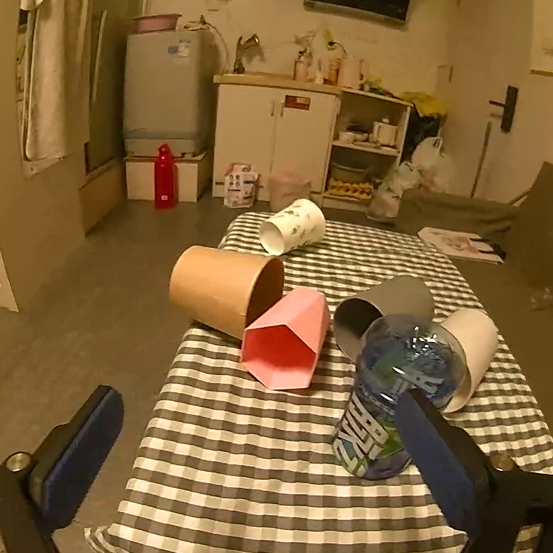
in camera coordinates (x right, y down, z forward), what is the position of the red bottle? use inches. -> -21.3, -28.8, 71.2
